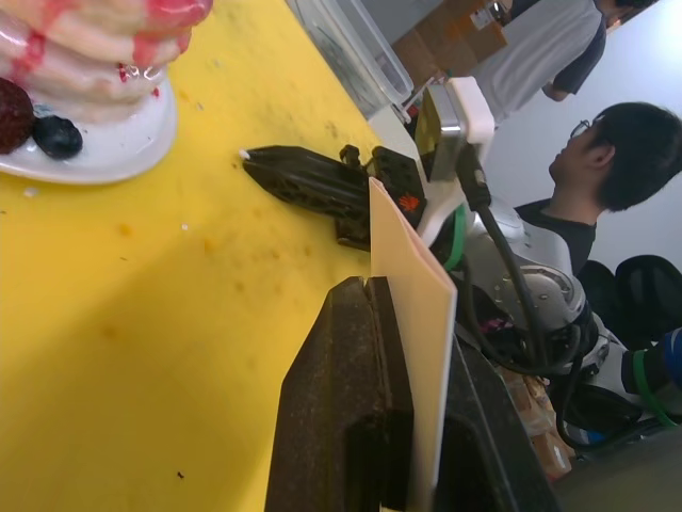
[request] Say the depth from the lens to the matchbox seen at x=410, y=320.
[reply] 6.2 cm
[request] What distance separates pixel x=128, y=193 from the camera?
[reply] 16.1 cm
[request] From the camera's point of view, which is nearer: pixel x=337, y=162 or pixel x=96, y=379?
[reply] Pixel x=96, y=379
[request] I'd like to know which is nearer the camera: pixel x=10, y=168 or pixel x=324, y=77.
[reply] Pixel x=10, y=168
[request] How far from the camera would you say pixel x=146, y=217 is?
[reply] 16.2 cm
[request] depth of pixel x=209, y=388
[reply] 14.7 cm
